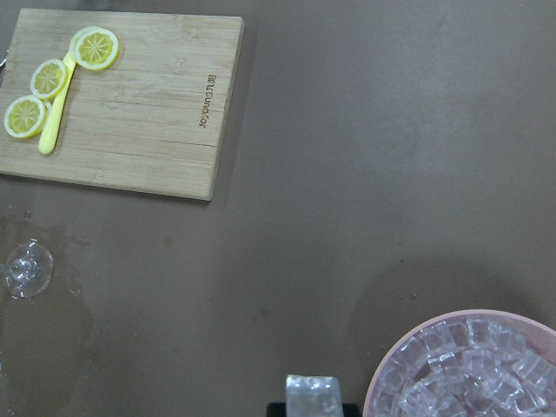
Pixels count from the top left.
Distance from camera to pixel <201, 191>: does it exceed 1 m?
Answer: No
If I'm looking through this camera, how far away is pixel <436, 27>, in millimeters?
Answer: 487
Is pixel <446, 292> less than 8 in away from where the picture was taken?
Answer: No
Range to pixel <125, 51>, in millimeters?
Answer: 530
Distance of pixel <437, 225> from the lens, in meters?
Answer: 0.441
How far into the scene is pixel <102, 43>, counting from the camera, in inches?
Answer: 20.8
